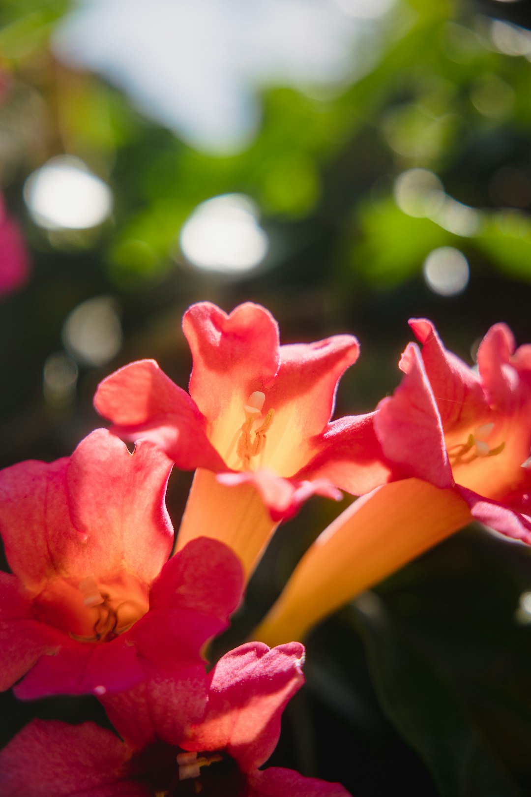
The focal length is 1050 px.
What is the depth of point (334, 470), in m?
0.166
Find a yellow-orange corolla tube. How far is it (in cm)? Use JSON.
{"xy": [362, 552], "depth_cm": 19.1}
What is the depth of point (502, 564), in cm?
23.4
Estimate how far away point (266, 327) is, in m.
0.174
